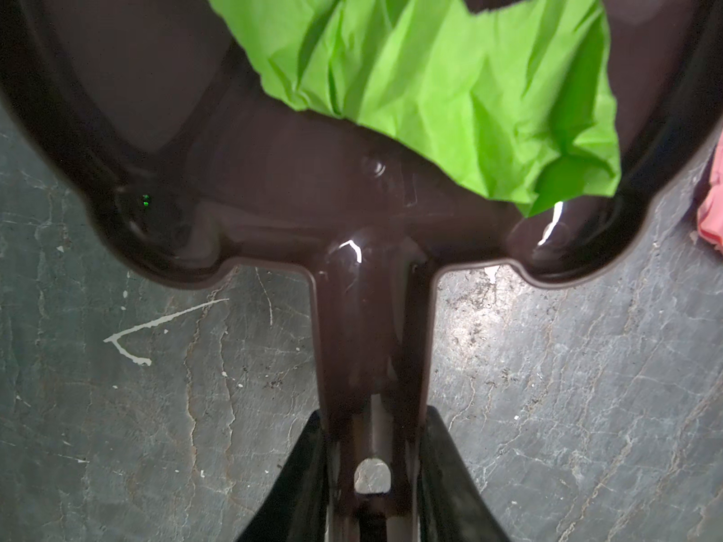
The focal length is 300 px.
Find the crumpled bright green paper scrap. Give the pixel, then the depth in cm.
column 448, row 84, 6 cm
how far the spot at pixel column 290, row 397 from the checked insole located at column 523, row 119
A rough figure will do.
I don't see any checked insole in this image.
Can you tell how far the veined grey desk located at column 105, row 422 is from the camera? A rough figure will do.
Approximately 18 cm.
